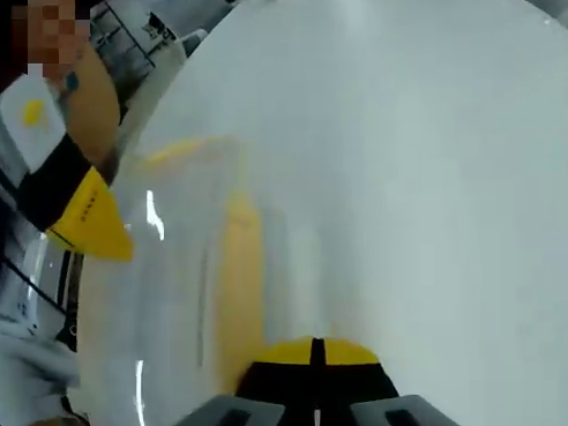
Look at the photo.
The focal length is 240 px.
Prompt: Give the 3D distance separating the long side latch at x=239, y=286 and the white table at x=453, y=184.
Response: ~16.9 centimeters

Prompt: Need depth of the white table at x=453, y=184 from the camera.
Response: ~14.1 centimeters

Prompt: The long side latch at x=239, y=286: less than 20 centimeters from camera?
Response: yes

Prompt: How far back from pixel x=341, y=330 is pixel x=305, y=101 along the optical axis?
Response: ~10.0 centimeters

